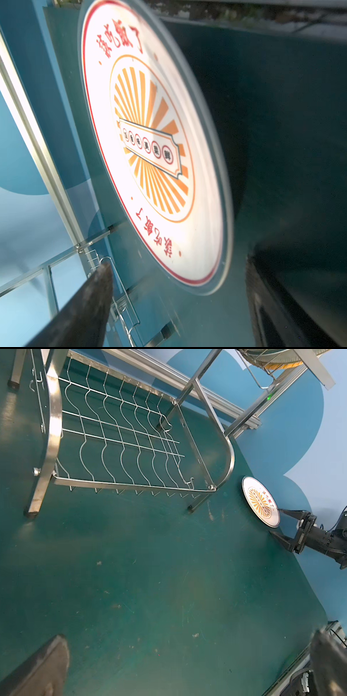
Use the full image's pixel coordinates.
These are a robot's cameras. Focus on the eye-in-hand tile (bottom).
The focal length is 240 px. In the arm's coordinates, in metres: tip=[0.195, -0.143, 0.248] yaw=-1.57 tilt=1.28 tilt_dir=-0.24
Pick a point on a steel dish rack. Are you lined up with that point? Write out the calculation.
Steel dish rack: pixel (52, 417)
Spot straight below the gripper: (37, 688)
Gap right in the image ≈ -0.091 m (measured parallel to the ground, though from here the point appears right of the landing spot)
Gap up in the image ≈ 0.178 m
Image right, in the arm's axes = (cos(yaw), sin(yaw)) = (cos(-1.57), sin(-1.57)) = (0.001, -1.000)
Image up, in the arm's axes = (-sin(yaw), cos(yaw)) = (1.000, 0.001)
Move = gap right × image right + gap up × image up = -0.091 × (0.001, -1.000) + 0.178 × (1.000, 0.001) = (0.178, 0.091) m
Target = tip + move = (0.195, -0.143) + (0.178, 0.091) = (0.373, -0.052) m
Length of the move = √(0.178² + 0.091²) = 0.200 m
Lined up (within 0.02 m)? 0.200 ≥ 0.02, so no
